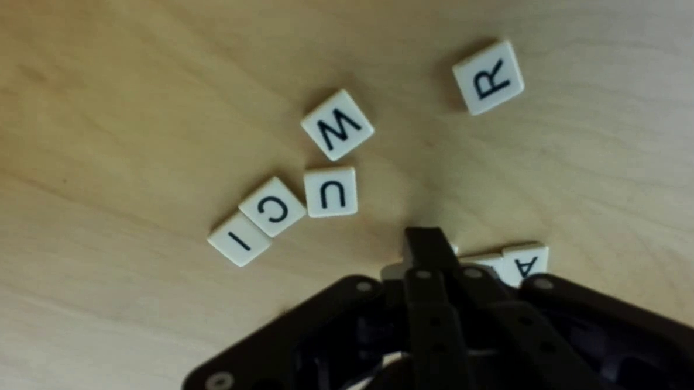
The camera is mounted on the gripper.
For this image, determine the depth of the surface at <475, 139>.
Roughly 15.4 cm

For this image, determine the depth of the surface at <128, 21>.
Roughly 13.1 cm

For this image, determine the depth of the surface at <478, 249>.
Roughly 17.7 cm

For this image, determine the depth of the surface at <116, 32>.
Roughly 13.2 cm

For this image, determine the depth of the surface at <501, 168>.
Roughly 16.0 cm

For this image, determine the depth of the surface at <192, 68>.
Roughly 13.8 cm

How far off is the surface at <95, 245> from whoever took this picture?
Roughly 16.6 cm

